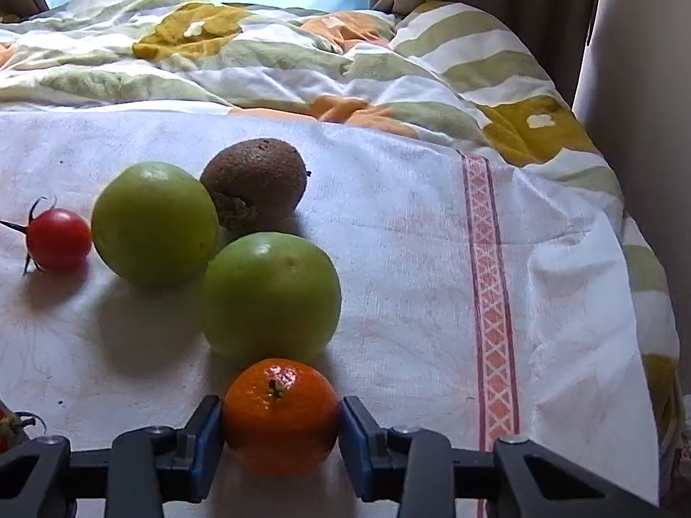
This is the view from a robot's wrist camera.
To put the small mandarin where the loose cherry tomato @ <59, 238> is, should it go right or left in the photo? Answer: left
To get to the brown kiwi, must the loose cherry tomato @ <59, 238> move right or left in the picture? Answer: right
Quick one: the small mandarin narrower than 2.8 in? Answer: Yes
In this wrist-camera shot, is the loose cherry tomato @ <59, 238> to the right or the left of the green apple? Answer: left
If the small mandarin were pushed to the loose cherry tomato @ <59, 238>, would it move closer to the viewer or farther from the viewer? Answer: farther
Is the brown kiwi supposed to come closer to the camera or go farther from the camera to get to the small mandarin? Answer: closer
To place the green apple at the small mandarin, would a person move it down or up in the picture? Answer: down
